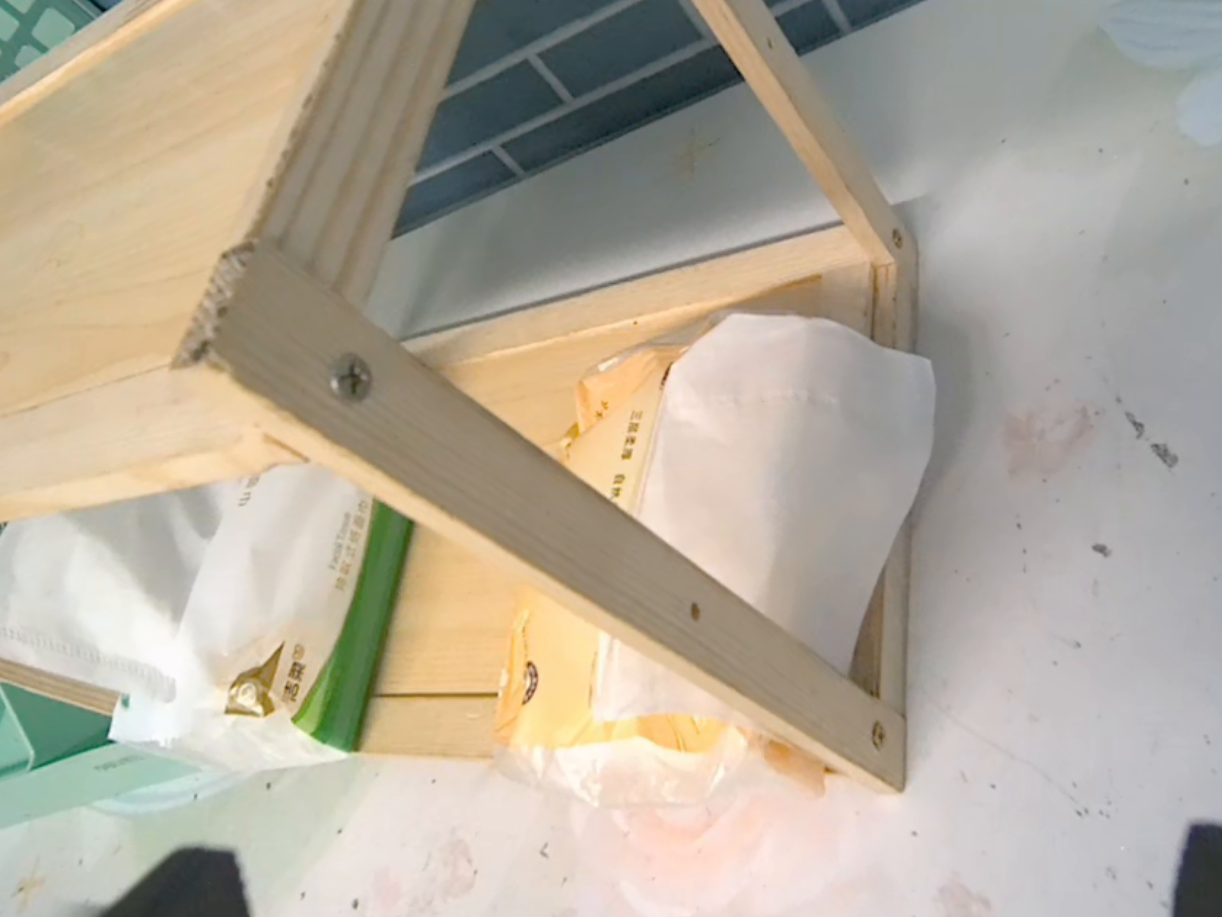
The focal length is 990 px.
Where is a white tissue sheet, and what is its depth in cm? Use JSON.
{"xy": [791, 449], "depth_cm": 28.7}
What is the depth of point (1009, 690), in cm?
28.3
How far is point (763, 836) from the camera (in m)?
0.30
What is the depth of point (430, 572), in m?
0.40
